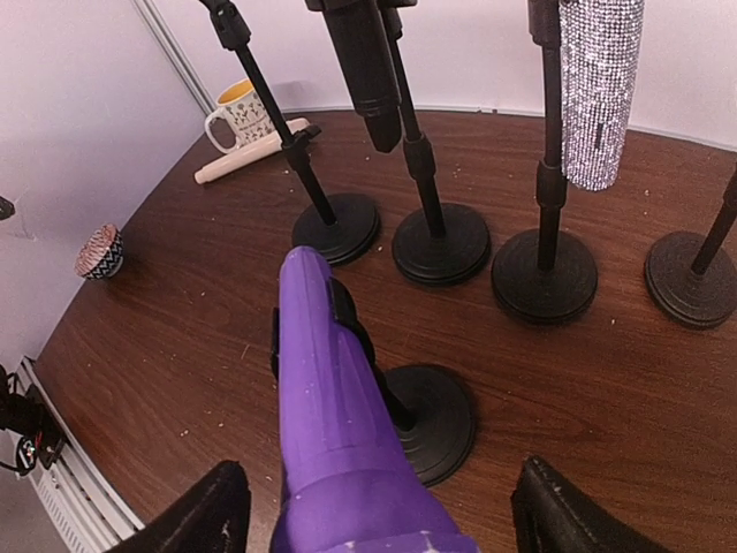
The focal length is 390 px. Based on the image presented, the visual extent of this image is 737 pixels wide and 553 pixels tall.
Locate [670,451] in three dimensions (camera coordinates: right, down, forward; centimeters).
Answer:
(24.7, 14.7, 23.7)

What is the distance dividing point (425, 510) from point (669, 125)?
0.620 metres

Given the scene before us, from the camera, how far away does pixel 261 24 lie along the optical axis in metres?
0.606

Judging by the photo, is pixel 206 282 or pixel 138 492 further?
pixel 206 282

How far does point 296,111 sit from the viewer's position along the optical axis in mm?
753

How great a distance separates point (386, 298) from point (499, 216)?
0.530ft

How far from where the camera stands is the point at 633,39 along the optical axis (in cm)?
12.4

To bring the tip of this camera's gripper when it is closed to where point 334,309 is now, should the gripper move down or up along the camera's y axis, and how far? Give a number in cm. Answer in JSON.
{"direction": "up", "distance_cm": 4.1}

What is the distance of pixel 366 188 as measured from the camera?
524mm

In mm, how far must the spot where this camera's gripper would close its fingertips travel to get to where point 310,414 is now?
27

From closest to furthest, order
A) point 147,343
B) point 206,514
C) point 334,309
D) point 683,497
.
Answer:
point 206,514 → point 334,309 → point 683,497 → point 147,343

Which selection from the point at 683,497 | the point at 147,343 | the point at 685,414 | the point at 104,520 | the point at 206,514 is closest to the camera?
the point at 206,514

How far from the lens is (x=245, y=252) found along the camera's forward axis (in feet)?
1.708

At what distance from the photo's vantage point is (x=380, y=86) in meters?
0.222

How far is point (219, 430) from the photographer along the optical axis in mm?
373

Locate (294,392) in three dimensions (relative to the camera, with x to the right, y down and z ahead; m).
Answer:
(-0.024, 0.036, 0.114)

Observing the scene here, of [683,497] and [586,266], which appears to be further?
[586,266]

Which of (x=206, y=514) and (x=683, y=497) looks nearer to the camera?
(x=206, y=514)

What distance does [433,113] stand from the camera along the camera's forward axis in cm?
58.6

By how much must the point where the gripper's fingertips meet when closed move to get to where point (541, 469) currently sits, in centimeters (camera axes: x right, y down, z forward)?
(3.9, -0.8, -1.2)

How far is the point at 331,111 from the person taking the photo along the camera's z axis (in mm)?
687

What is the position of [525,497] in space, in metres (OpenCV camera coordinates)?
(0.039, 0.058, 0.085)

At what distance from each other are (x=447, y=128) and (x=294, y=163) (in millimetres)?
275

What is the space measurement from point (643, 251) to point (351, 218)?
338mm

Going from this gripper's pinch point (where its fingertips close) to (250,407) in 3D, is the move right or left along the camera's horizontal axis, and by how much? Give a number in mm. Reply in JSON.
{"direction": "left", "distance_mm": 131}

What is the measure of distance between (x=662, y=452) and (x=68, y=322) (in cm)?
89.1

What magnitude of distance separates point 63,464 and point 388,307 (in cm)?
52.6
